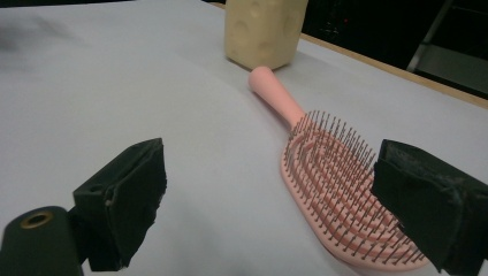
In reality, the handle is 2.2 centimetres wide.
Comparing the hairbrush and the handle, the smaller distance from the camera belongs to the hairbrush.
